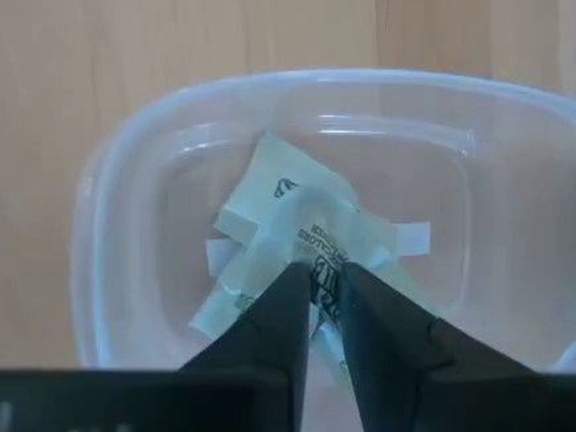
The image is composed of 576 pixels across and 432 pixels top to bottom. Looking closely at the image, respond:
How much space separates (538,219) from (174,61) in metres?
0.154

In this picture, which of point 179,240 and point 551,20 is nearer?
point 179,240

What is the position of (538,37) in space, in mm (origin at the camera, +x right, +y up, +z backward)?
(99, 70, -172)

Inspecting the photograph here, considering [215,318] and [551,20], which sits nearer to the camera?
[215,318]

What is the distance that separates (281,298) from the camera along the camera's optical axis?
0.081 m

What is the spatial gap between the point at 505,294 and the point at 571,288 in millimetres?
37

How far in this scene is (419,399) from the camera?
0.060m

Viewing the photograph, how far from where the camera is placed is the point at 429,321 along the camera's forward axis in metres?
0.074

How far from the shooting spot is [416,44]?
156mm

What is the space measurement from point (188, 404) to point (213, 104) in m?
0.114

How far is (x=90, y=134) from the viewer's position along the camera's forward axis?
0.125 metres

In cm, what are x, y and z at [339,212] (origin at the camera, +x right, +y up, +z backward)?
(1.6, 0.1, -13.7)

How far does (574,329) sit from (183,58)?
0.195 metres

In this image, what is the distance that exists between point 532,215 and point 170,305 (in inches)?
5.78

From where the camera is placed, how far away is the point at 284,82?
142 mm

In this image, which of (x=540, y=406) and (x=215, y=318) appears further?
(x=215, y=318)

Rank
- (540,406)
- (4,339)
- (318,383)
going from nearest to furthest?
1. (540,406)
2. (4,339)
3. (318,383)

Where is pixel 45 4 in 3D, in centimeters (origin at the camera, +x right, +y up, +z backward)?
(-6.8, 6.0, -11.9)

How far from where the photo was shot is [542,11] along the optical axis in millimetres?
172

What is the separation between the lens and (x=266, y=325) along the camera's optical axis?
0.070 meters

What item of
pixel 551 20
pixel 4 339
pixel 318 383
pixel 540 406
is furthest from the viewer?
pixel 551 20

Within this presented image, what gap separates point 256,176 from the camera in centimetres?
13.6

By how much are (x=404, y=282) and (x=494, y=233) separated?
0.153 ft
